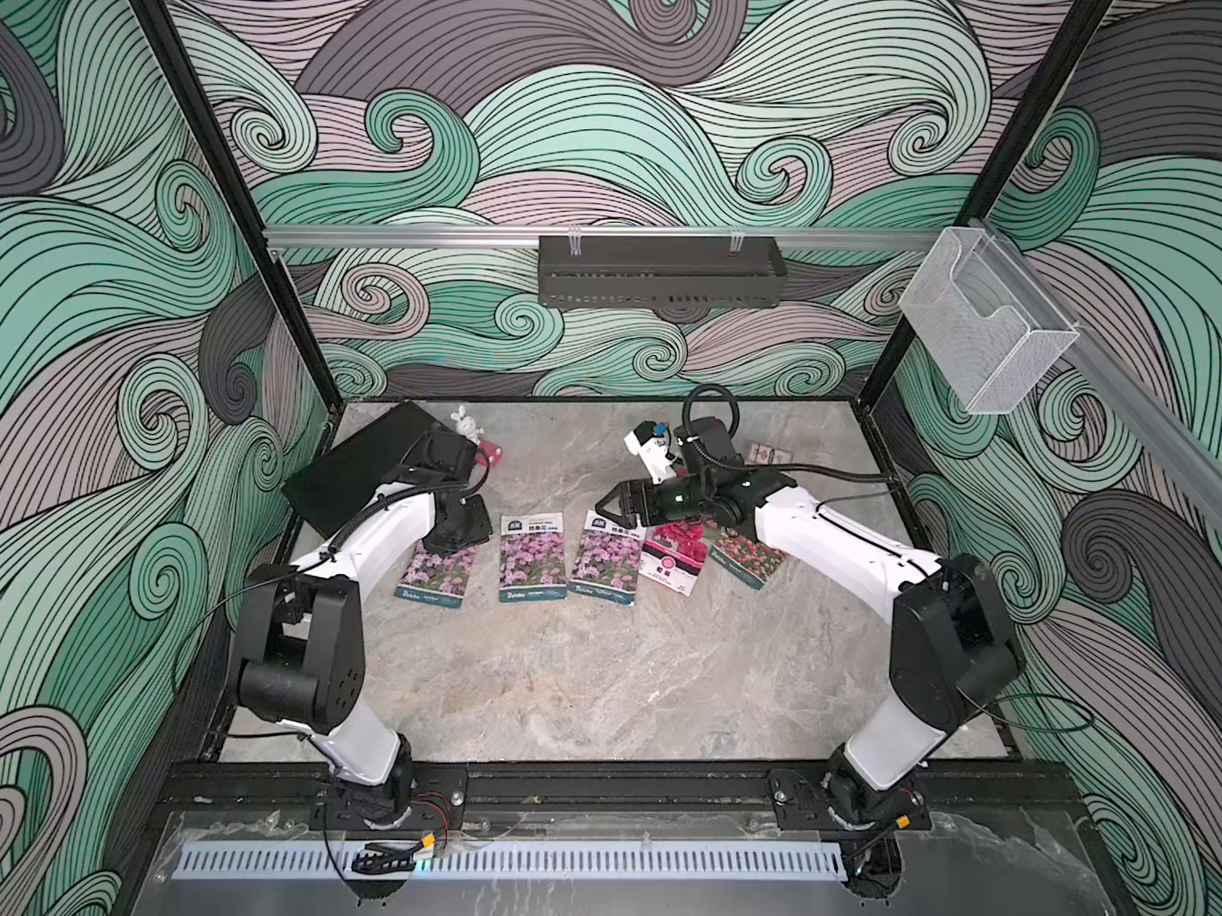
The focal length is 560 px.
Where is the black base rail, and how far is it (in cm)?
(189, 798), 75.5 cm
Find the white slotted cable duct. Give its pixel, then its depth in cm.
(253, 862), 71.1 cm
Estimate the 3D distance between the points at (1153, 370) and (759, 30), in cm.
64.7
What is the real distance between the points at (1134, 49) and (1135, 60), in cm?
1.4
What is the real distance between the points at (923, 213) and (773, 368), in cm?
38.7
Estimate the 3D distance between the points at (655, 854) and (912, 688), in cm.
42.5
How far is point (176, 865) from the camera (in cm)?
70.5
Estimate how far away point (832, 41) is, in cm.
77.4
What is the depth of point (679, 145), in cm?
86.8
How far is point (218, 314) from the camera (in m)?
0.887
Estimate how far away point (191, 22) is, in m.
0.743
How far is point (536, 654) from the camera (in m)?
0.876
